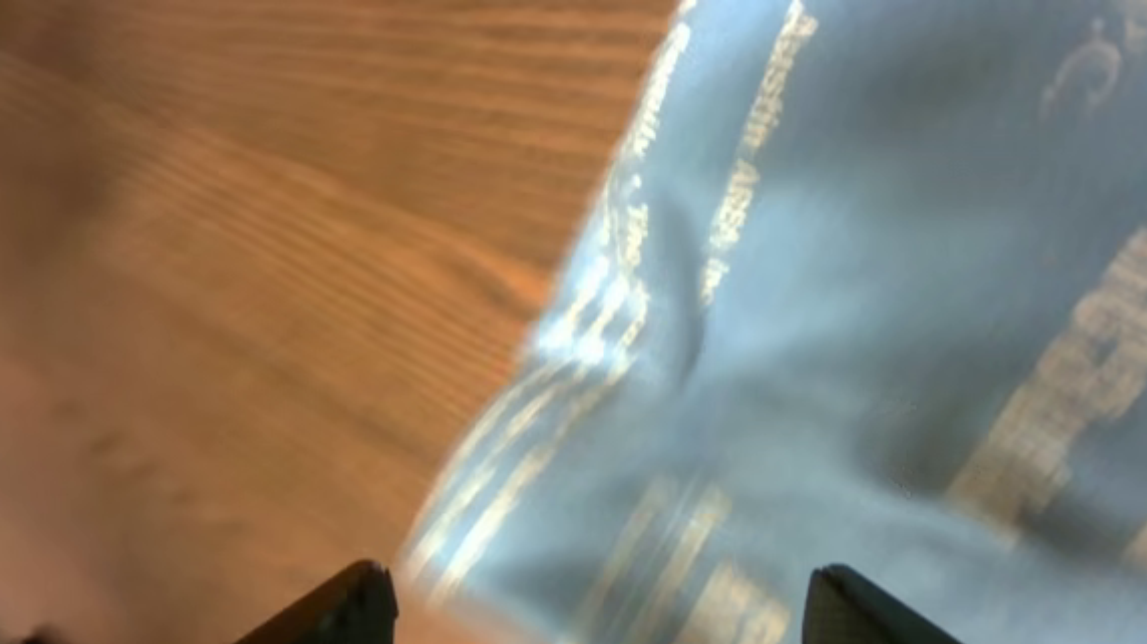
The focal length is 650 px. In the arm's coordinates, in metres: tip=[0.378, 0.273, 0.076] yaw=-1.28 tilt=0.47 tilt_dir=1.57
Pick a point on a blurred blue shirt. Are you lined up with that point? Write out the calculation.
Blurred blue shirt: at (905, 239)
Going straight down, the gripper lands at: (739, 412)
Gap right in the picture ≈ 0.032 m
Gap up in the picture ≈ 0.046 m
Picture right, in the arm's axes = (cos(yaw), sin(yaw)) = (cos(-1.28), sin(-1.28)) = (0.287, -0.958)
Picture up, in the arm's axes = (-sin(yaw), cos(yaw)) = (0.958, 0.287)
Move = gap right × picture right + gap up × picture up = 0.032 × (0.287, -0.958) + 0.046 × (0.958, 0.287) = (0.053, -0.017) m
Target = tip + move = (0.378, 0.273) + (0.053, -0.017) = (0.431, 0.256) m
Distance to move = √(0.053² + (-0.017)²) = 0.056 m
Lined up (within 0.02 m)? 0.056 ≥ 0.02, so no
